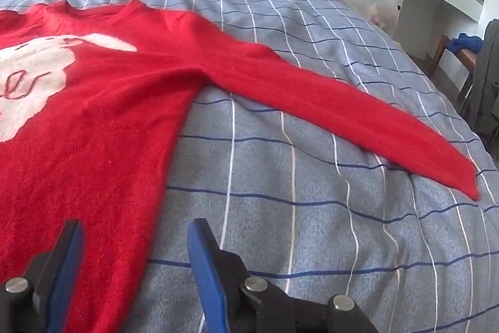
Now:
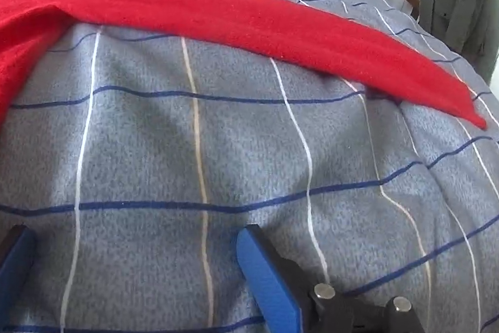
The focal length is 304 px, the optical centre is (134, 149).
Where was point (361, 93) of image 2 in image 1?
[383, 166]
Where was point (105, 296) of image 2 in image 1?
[243, 248]
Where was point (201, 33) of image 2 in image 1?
[294, 111]
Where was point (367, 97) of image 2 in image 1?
[388, 168]
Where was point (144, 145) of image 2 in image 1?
[263, 178]
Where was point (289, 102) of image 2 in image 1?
[337, 165]
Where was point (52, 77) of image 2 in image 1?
[203, 122]
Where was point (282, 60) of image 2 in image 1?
[340, 136]
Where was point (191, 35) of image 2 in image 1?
[288, 111]
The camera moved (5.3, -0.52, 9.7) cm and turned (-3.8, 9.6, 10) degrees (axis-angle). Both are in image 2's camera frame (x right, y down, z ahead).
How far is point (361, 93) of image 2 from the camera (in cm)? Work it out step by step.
In image 1: (383, 166)
Lens distortion: too large to triangulate
Depth by eye ≈ 13.7 cm
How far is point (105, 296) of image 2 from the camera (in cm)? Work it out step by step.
In image 1: (243, 248)
Lens distortion: too large to triangulate
Depth by eye ≈ 8.2 cm
